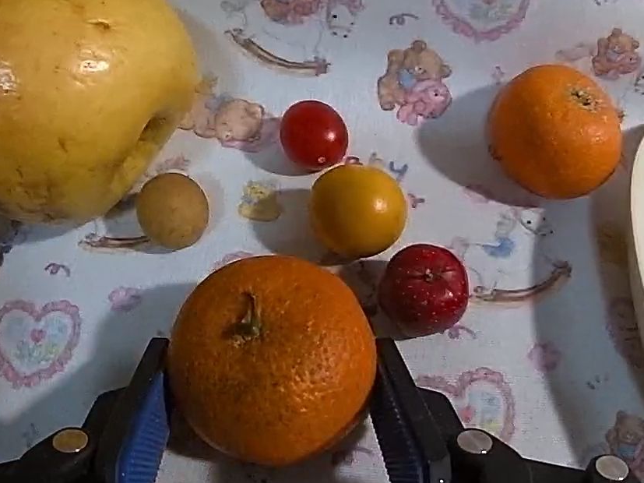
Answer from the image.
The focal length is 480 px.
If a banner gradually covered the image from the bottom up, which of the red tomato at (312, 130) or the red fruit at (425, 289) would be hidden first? the red fruit
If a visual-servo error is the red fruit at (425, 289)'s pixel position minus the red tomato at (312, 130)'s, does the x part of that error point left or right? right
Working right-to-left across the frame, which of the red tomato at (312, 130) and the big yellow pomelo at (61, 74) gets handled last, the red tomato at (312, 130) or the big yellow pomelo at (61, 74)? the big yellow pomelo
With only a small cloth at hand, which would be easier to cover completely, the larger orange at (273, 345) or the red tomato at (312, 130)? the red tomato
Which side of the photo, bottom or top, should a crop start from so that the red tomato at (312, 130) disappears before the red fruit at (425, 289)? top
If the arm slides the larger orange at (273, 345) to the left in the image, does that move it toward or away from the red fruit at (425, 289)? away from
